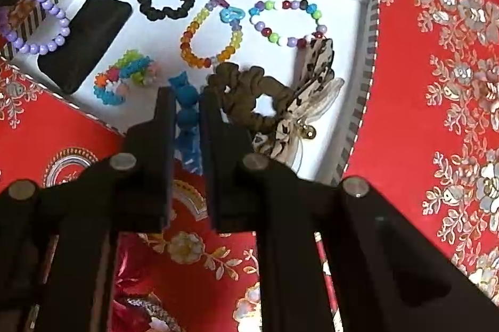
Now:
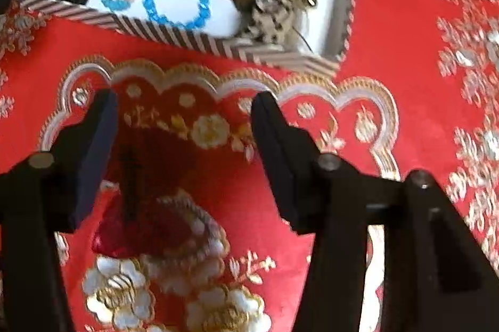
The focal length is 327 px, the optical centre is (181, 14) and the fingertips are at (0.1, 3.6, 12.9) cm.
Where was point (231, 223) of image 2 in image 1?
[195, 331]
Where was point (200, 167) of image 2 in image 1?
[172, 279]
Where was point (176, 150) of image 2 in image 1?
[152, 260]
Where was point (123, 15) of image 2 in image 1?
[113, 117]
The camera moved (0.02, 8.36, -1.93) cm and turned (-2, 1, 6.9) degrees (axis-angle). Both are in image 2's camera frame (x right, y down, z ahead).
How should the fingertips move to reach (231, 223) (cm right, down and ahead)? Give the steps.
Same point in image 1: (195, 331)
Lens distortion: too large to triangulate
Depth by eye ≈ 18.3 cm
Right of the camera ≈ 3.3 cm
Down from the camera ≈ 14.0 cm
Offset = (right, down, depth) - fingertips = (3.3, 14.0, 18.3) - (0.1, 3.6, 12.9) = (3.2, 10.4, 5.4) cm
Would closing now pinch that exact spot? no
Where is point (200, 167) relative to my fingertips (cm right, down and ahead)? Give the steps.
Same point in image 1: (172, 279)
Lens distortion: too large to triangulate
Depth by eye ≈ 21.2 cm
Right of the camera ≈ 1.3 cm
Down from the camera ≈ 10.8 cm
Offset = (right, down, depth) - fingertips = (1.3, 10.8, 21.2) - (0.1, 3.6, 12.9) = (1.2, 7.2, 8.3) cm
Would closing now pinch that exact spot? no
